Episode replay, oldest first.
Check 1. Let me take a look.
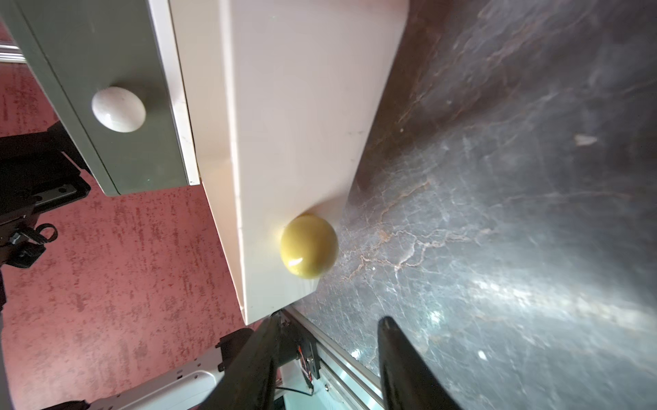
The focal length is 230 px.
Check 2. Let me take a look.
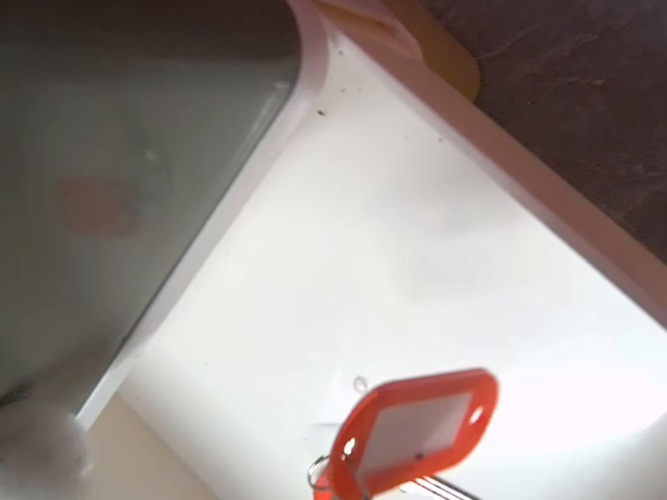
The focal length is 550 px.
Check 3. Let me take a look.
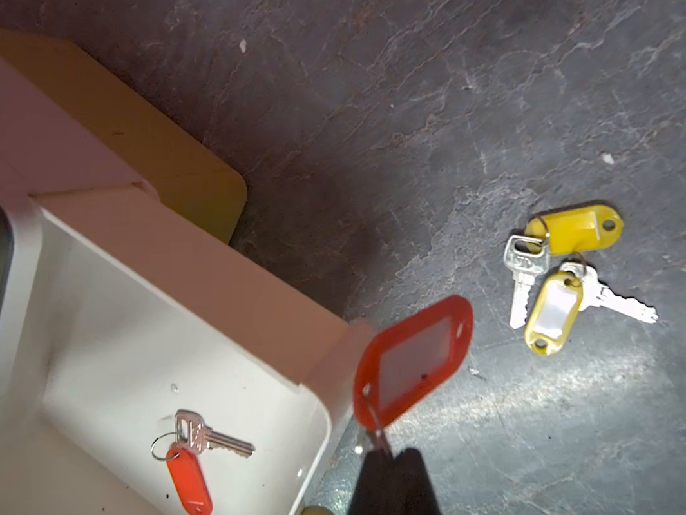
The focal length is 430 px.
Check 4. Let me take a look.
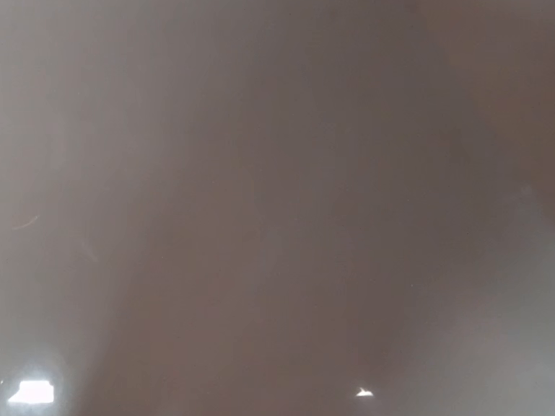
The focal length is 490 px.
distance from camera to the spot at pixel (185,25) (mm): 75
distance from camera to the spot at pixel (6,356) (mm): 77
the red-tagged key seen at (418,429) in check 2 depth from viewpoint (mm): 101
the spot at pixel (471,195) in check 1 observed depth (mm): 135
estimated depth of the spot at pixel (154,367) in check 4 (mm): 83
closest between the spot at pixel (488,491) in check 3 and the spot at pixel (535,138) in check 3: spot at pixel (535,138) in check 3
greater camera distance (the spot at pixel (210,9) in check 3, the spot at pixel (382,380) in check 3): spot at pixel (210,9) in check 3
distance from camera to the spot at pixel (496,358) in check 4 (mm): 93
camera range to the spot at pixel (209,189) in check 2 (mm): 115
